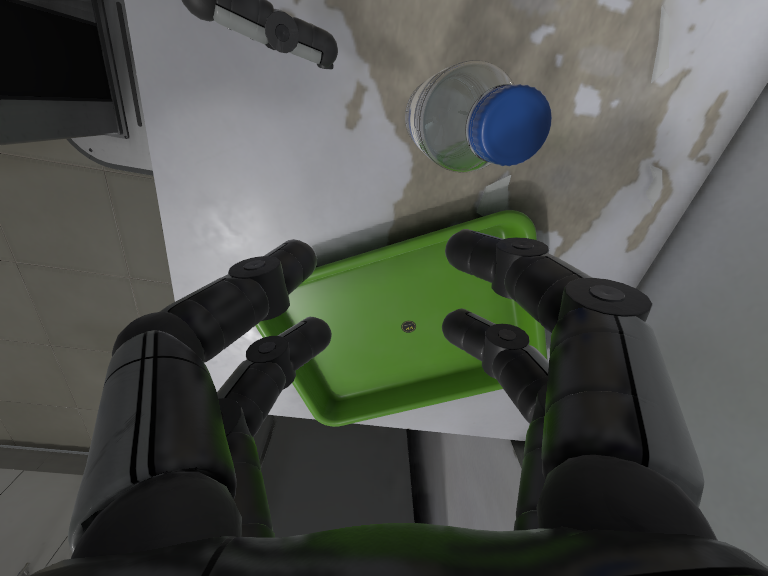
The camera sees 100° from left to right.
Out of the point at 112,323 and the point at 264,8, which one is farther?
the point at 112,323

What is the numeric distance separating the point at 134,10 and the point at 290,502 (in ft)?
3.44

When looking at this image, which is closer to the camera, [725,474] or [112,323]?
[725,474]

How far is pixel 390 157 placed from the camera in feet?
1.12

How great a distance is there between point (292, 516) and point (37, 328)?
1.38 m

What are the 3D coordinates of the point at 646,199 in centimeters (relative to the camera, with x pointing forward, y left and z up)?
(36.7, -30.0, 10.1)

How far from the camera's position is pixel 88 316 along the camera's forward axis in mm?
1327

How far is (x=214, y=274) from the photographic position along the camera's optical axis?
1.331ft

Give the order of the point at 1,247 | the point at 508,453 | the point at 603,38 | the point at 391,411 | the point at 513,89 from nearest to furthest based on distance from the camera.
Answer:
the point at 513,89
the point at 603,38
the point at 391,411
the point at 508,453
the point at 1,247

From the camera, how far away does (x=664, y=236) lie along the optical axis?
38.9cm

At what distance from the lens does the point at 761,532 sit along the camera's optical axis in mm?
272

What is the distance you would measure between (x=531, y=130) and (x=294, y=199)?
0.921 feet

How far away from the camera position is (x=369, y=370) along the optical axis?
48.7 cm

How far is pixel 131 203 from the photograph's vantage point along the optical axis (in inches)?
43.39

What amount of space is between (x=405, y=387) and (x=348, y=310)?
16.1cm

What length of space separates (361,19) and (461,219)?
213mm

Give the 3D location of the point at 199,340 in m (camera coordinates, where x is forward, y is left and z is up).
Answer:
(0.080, 0.046, -0.013)

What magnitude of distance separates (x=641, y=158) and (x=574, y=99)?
0.10 m

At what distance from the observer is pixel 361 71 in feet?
0.99

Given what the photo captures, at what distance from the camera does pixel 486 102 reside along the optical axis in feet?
0.44

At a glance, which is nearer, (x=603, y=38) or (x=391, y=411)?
(x=603, y=38)

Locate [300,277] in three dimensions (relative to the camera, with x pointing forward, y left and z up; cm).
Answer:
(11.5, 3.0, 0.4)

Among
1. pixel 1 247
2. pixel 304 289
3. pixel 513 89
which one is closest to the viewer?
pixel 513 89
